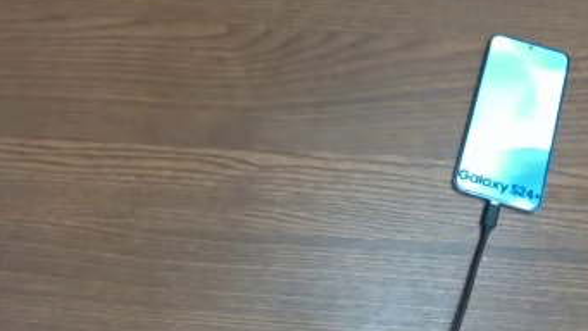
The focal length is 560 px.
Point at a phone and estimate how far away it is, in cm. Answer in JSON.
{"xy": [502, 168], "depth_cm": 47.6}
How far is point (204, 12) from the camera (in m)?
0.517
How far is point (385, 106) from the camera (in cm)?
49.8
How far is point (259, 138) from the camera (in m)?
0.481
